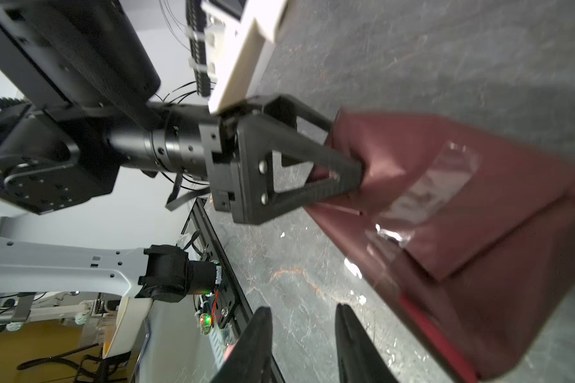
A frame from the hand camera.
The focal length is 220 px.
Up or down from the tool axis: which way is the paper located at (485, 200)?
Shift up.
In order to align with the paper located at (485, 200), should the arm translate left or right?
Going by the photo, right.
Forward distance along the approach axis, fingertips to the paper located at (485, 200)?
I'd say 1.7 centimeters.
